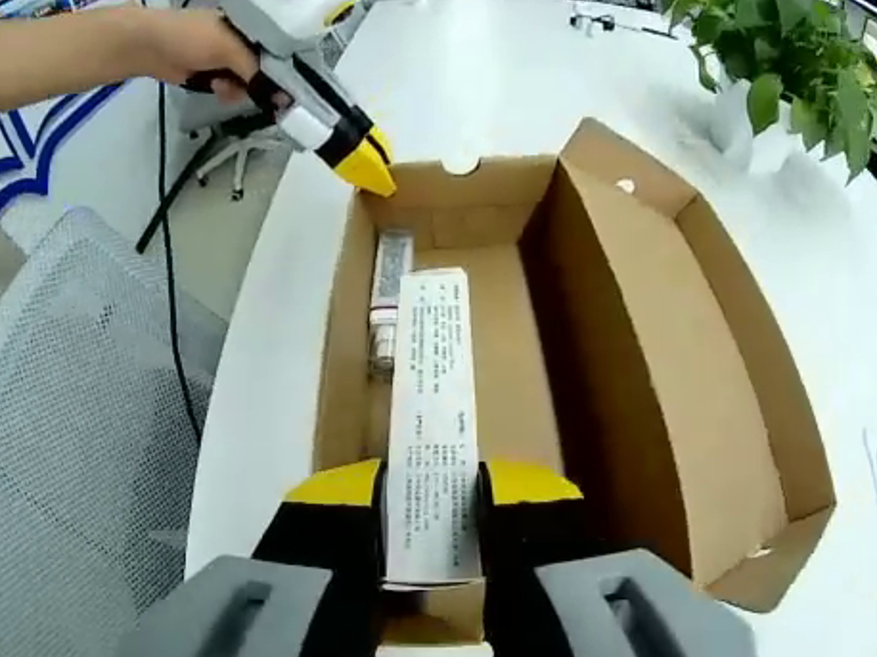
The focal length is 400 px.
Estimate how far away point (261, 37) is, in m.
0.194
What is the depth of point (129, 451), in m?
0.210
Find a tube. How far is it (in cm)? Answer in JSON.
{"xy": [387, 292], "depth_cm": 28.3}
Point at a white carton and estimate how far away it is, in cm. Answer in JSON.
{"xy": [431, 408], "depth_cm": 12.3}
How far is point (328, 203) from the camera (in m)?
0.405
